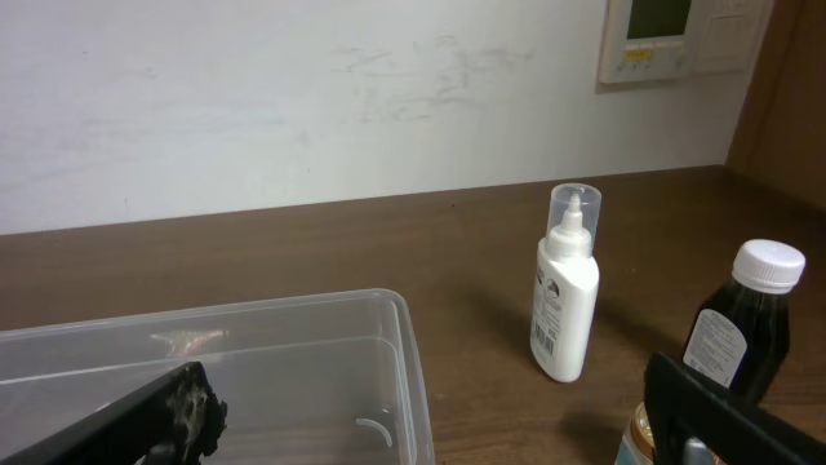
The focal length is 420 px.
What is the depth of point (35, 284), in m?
0.47
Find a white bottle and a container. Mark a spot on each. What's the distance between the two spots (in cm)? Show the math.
White bottle: at (565, 283), depth ≈ 26.8 cm
Container: at (307, 359), depth ≈ 27.4 cm
Difference across the image ≈ 17.5 cm
Depth difference = 27.4 - 26.8 = 0.6 cm
Total distance = √(difference across the image² + depth difference²) = √(17.5² + 0.6²) = 17.5 cm
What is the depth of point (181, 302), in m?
0.42
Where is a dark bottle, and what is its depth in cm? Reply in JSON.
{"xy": [736, 350], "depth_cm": 25.7}
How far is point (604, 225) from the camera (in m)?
0.51
